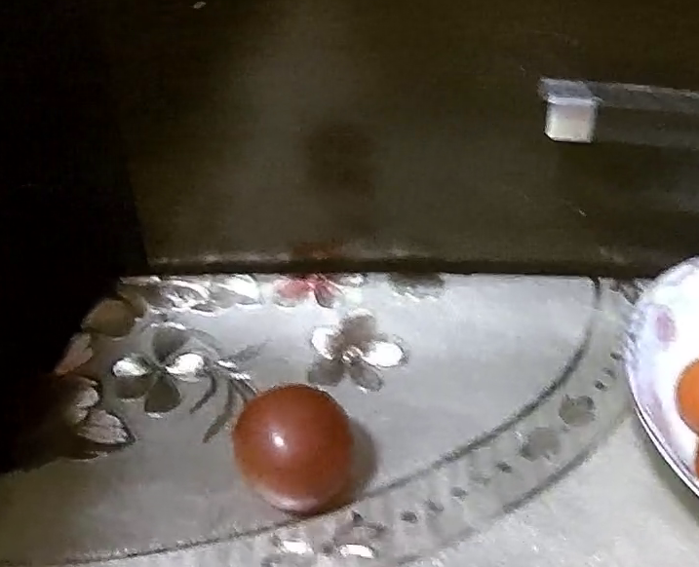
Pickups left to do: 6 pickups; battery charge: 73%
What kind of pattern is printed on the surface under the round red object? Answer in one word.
Floral
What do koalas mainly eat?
Koalas mainly eat eucalyptus leaves.
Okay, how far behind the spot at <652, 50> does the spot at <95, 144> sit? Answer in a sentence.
From the viewpoint, the spot at <95, 144> is farther than the spot at <652, 50> by approximately 1.6 inches.
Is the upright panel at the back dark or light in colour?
The upright panel at the back is dark.
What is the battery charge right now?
The battery charge is 73%.
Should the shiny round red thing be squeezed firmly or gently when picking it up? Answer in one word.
Gently
